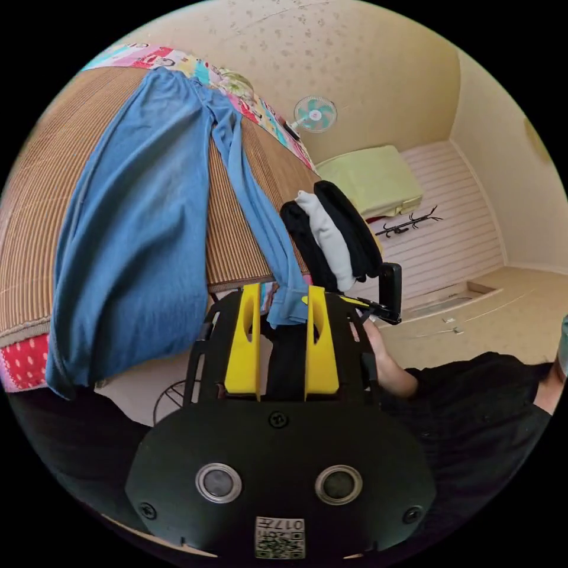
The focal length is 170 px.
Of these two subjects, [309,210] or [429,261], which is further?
[429,261]

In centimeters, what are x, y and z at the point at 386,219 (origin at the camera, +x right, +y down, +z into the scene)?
(133.8, -95.2, 190.9)

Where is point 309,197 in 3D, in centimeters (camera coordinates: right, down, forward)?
(5.6, -23.6, 38.5)

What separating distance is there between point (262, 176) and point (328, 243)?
0.283 meters

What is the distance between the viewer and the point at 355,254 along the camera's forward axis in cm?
44.5

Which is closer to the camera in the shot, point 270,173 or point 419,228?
point 270,173

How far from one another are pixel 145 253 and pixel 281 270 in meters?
0.229

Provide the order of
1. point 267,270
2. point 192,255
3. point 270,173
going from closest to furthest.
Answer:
point 192,255, point 267,270, point 270,173

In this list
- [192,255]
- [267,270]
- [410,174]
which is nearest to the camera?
[192,255]

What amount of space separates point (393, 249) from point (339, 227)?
2.069 metres

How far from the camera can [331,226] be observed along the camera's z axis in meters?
0.414

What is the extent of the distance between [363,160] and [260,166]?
201.8 centimetres

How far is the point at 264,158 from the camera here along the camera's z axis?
0.474 metres

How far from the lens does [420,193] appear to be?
1.439 metres

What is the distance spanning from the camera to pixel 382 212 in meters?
1.805

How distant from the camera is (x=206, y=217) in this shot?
0.225 meters

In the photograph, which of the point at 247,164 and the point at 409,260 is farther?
the point at 409,260

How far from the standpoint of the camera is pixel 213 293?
0.751 feet

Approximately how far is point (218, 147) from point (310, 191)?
0.593 metres

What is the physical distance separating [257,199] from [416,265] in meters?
2.410

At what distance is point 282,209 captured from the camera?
1.385ft

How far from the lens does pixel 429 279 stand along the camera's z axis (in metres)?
1.824

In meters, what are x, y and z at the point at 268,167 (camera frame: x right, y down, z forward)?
(-0.065, -0.420, 0.481)
